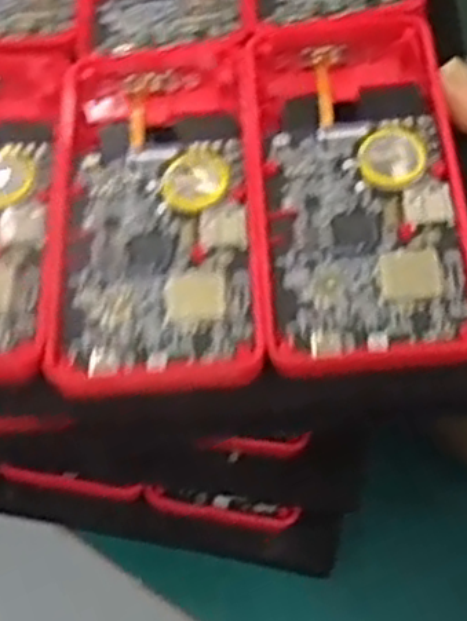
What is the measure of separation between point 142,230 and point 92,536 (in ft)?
0.54

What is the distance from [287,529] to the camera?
0.39m

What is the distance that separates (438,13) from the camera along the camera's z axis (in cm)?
32.4

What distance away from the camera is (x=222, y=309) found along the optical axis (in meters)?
0.28

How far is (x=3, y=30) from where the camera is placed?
0.35 meters

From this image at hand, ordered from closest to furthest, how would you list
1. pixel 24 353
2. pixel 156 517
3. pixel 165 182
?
pixel 24 353, pixel 165 182, pixel 156 517

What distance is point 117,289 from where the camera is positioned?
284 millimetres

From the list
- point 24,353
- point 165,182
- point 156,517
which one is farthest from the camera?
point 156,517

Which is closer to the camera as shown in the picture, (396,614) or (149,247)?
(149,247)

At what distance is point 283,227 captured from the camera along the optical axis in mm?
290

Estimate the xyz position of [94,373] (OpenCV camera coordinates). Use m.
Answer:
(-0.039, 0.017, 0.269)

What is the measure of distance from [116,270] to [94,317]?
0.02 metres

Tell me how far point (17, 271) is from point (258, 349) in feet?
0.25

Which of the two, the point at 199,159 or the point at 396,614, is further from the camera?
the point at 396,614

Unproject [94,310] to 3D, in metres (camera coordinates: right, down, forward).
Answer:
(-0.041, 0.000, 0.281)

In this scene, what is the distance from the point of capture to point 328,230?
0.29m

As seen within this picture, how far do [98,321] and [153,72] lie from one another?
0.10 meters

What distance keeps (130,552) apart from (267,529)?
5.9 cm

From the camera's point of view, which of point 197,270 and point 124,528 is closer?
point 197,270

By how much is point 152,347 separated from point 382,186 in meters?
0.09

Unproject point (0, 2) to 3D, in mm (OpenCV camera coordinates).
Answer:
(-90, -118, 357)

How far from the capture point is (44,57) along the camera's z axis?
1.100ft

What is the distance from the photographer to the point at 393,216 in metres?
0.29
